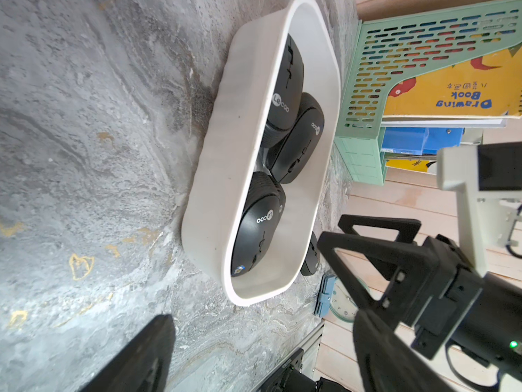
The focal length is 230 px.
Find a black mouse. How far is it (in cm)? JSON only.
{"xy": [284, 105], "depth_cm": 19.2}
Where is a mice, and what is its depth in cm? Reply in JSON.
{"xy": [266, 196], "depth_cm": 19.5}
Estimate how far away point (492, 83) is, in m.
0.37
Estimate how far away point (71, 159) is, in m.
0.13
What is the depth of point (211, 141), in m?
0.19
